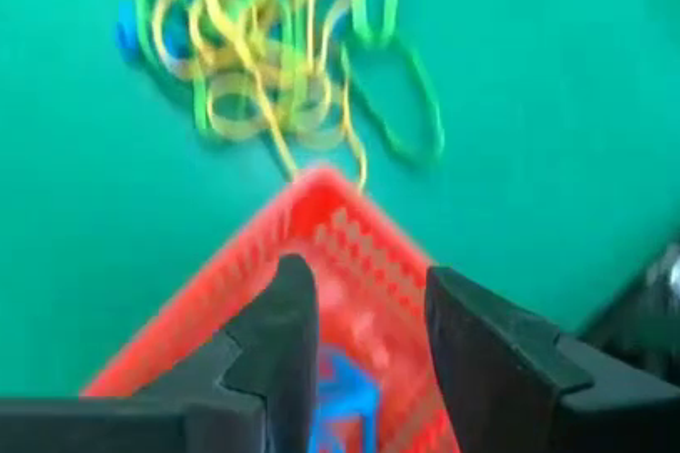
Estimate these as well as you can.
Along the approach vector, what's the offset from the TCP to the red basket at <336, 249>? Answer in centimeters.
Around 10.9 centimeters
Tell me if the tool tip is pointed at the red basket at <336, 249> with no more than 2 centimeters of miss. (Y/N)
N
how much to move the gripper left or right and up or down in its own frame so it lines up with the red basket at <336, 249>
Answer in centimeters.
Left: 0.6 centimeters, then down: 4.7 centimeters
